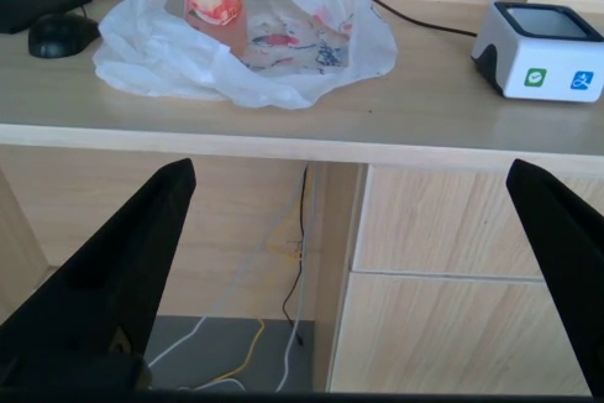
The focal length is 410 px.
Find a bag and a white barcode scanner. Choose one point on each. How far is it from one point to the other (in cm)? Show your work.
Bag: at (320, 48), depth ≈ 46.8 cm
White barcode scanner: at (542, 56), depth ≈ 38.0 cm
Offset across the image ≈ 21.2 cm
Depth offset = 46.8 − 38.0 = 8.8 cm
Distance = √(offset across the image² + depth offset²) = √(21.2² + 8.8²) = 23.0 cm
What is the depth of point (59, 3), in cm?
54.3
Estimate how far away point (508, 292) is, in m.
0.435
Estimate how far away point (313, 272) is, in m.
1.088
